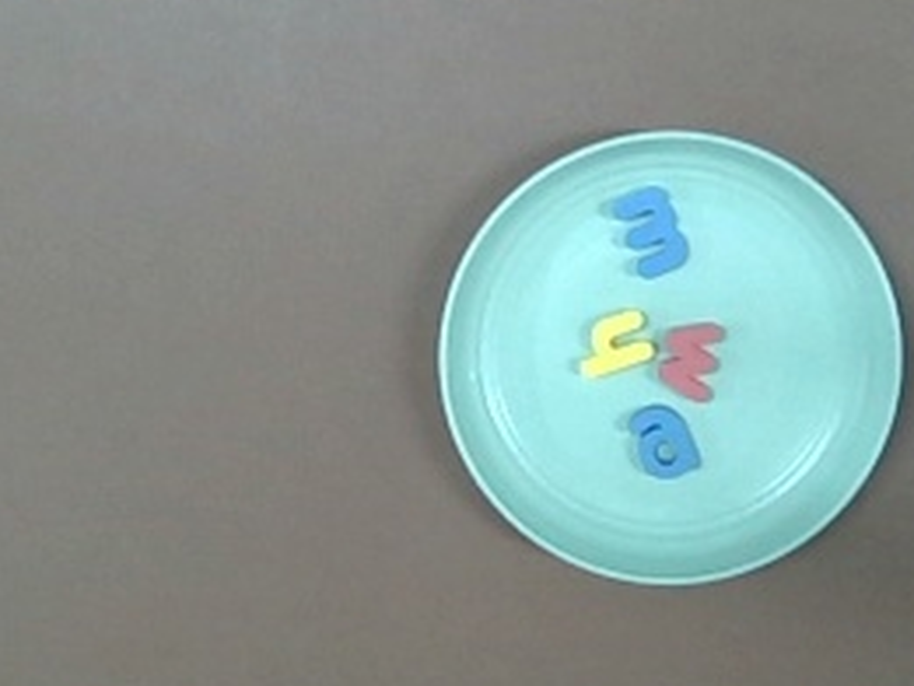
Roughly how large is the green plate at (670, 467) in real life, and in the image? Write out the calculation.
Real size ≈ 20.0 cm
Opposite edges: (439, 358), (901, 358)
Size in the image = 901 − 439 = 462 px
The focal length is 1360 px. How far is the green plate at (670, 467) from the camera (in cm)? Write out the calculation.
Distance = focal length × real size ÷ size in the image = 1360 × 20.0 ÷ 462 = 58.9 cm
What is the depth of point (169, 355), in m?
0.63
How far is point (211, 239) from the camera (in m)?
0.62
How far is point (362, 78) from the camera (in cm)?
60.7
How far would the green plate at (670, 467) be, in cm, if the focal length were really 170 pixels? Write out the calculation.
Distance = focal length × real size ÷ size in the image = 170 × 20.0 ÷ 462 = 7.4 cm
